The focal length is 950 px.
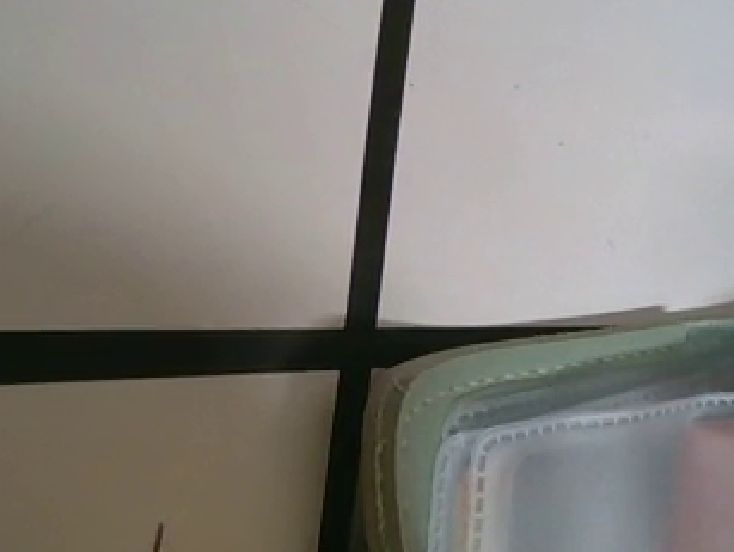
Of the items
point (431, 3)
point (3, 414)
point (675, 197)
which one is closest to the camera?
point (3, 414)

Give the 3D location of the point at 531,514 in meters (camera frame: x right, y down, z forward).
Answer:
(0.018, 0.026, 0.102)

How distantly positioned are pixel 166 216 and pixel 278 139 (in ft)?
0.041

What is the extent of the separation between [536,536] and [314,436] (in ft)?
0.101

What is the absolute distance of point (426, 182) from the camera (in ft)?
0.306

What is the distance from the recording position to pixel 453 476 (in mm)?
95

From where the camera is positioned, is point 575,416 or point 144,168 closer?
point 144,168

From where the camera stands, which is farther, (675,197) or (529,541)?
(675,197)

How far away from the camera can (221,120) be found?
77mm

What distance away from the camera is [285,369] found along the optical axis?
0.085 m

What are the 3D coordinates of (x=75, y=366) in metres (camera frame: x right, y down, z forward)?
(-0.022, 0.007, 0.072)

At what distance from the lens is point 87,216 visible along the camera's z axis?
7.1cm

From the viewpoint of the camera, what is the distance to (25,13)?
2.60 inches

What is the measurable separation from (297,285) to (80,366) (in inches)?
0.83

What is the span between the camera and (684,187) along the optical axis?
0.406 ft

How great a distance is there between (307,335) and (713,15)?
0.074 meters

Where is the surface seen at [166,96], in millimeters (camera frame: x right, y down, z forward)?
(-16, -14, 74)

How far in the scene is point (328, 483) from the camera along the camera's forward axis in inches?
3.58

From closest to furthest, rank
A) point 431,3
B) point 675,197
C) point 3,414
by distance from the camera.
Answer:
1. point 3,414
2. point 431,3
3. point 675,197

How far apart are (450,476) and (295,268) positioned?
0.028 metres

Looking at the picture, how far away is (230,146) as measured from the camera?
7.8 centimetres

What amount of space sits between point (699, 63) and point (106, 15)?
0.082 metres

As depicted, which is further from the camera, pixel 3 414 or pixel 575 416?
pixel 575 416
